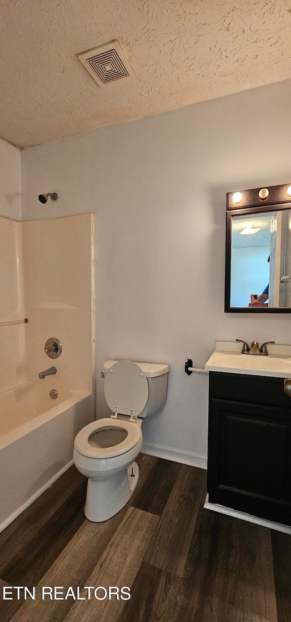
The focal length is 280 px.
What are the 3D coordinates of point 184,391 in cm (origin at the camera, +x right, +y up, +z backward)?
(27, -55, -189)

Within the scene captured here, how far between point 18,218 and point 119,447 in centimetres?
200

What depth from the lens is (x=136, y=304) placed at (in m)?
1.98

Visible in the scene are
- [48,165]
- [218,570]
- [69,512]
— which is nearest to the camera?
[218,570]

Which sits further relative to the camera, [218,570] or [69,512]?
[69,512]

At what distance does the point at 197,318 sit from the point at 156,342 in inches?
13.5

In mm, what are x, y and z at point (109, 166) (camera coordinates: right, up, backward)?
(-261, 1056, -2012)

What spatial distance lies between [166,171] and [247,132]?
53 centimetres

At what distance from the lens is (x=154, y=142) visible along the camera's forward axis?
1.87 m

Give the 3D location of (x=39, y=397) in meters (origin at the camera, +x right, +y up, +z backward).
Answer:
(-0.88, -0.73, -2.30)

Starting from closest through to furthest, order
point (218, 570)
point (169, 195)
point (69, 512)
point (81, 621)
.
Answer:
point (81, 621) → point (218, 570) → point (69, 512) → point (169, 195)

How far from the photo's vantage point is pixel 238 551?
127 centimetres

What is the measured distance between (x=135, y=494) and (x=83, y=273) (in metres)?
1.51

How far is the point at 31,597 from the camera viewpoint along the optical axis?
108 cm

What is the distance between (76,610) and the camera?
1.03 meters

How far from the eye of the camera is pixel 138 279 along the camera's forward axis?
6.43 ft

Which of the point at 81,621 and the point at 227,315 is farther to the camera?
the point at 227,315

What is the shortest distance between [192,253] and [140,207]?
19.9 inches

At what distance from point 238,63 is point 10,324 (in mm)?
2281

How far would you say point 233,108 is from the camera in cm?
167

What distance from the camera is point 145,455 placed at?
2.01m

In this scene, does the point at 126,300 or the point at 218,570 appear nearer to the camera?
the point at 218,570

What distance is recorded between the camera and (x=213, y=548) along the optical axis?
50.6 inches
